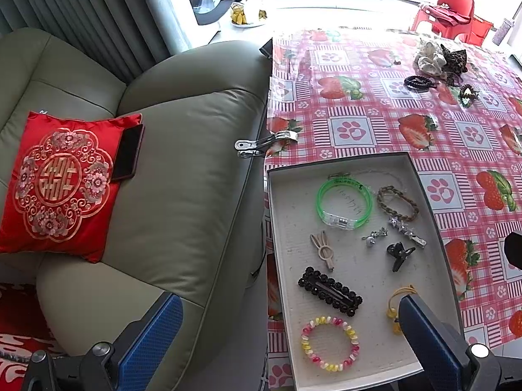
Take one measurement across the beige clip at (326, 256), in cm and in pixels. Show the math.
Physical size ≈ 5.2 cm
Opposite edges: (317, 234), (332, 271)
Apparent size = √((332 - 317)² + (271 - 234)²) = 40 px
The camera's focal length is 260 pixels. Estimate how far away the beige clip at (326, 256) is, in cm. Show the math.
Distance from the camera = focal length · physical size / apparent size = 260 · 5.2 / 40 = 33.8 cm
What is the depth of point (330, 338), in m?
0.282
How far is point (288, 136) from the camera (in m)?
0.406
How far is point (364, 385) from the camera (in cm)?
23.6
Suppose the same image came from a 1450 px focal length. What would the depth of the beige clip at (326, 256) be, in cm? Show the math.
Distance from the camera = focal length · physical size / apparent size = 1450 · 5.2 / 40 = 188.5 cm
